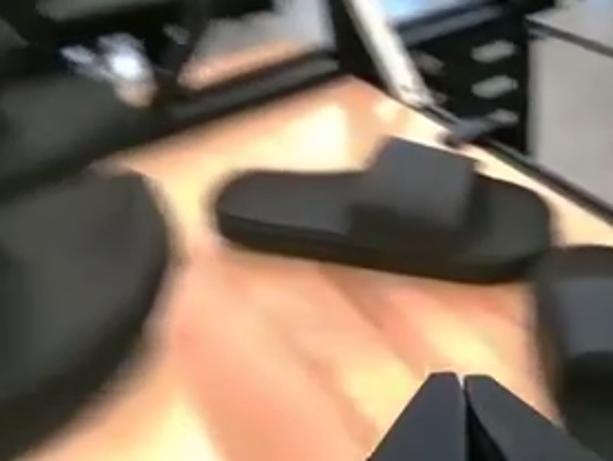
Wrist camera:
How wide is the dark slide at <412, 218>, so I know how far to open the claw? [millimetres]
92 mm
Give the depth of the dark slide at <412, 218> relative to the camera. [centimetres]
45.8 cm
